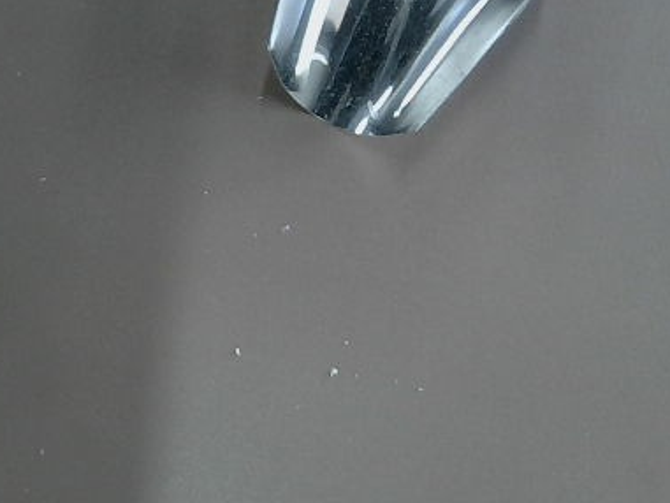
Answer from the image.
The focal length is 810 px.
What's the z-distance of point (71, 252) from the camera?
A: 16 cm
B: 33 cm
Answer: B
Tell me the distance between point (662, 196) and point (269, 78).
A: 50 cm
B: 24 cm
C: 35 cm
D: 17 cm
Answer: D
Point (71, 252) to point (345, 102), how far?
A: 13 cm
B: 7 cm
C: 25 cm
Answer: A
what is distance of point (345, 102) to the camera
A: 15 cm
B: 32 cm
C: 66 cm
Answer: B
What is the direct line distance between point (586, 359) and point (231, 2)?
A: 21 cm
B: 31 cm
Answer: A
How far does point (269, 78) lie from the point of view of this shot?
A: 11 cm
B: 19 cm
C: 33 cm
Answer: C
